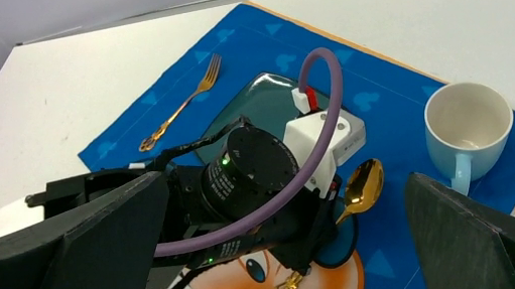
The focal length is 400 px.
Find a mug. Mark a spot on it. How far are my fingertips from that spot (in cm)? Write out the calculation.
Where the fingertips would meet: at (282, 179), depth ~ 14.9 cm
Mug: at (469, 116), depth ~ 44.1 cm
Forward = object depth - fingertip depth = 44.1 - 14.9 = 29.2 cm
Right of the fingertips ~ 20.8 cm
Down from the fingertips ~ -3.0 cm
Total distance = sqrt(forward**2 + right**2 + down**2) = sqrt(29.2**2 + 20.8**2 + (-3.0)**2) = 36.0 cm
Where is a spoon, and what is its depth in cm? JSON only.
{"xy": [363, 188], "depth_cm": 43.8}
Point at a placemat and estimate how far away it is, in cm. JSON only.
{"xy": [256, 40], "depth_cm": 69.4}
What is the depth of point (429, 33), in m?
0.593
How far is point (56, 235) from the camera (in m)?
0.085
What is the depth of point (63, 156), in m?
0.680
